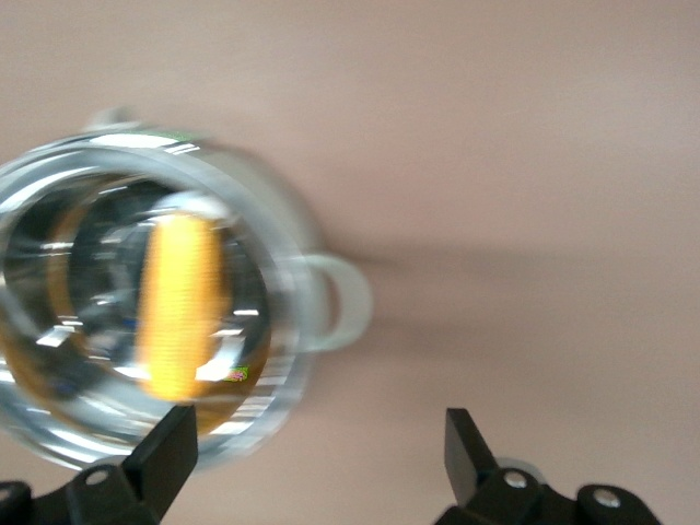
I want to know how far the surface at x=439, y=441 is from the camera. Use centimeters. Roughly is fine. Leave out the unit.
46

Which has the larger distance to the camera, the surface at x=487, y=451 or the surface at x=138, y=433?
surface at x=138, y=433

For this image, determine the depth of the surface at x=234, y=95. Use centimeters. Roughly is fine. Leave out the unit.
37

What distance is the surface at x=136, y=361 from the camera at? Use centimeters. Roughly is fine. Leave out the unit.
37

